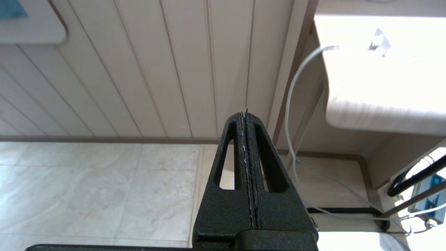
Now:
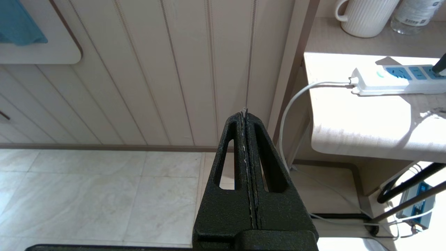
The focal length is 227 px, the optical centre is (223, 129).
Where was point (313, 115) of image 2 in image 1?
[328, 80]
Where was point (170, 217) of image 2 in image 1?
[166, 211]
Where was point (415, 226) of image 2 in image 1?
[429, 221]
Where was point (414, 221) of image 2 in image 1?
[428, 216]
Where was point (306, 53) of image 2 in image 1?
[316, 17]
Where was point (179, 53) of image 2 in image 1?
[174, 31]
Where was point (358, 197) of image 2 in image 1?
[367, 190]
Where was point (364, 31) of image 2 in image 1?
out of view
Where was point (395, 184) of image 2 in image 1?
[406, 177]
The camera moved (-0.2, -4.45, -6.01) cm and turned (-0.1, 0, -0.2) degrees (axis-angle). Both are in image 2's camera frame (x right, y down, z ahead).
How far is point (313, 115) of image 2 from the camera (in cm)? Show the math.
Same point in image 1: (328, 80)
Lens distortion: small
Without the rotation = (328, 80) rotated by (0.1, 0, 0.2) degrees = (328, 80)
Disparity in y = 80 - 115 = -35 px
Pixels from centre = 80 - 129 = -49 px
Depth = (focal length × move down - pixels from centre × move ahead) / disparity = (227 × (-4.45) - (-49) × (-6.01)) / (-35) = (-1010.15 - 294.49) / (-35) = -1304.64 / (-35) = 37.3 cm
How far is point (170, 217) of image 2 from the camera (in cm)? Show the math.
Same point in image 1: (166, 211)
Lens distortion: small
Without the rotation = (166, 211) rotated by (0.1, 0, 0.2) degrees = (166, 210)
Disparity in y = 210 - 217 = -7 px, too small to triangulate
Depth ≈ 92.8 cm
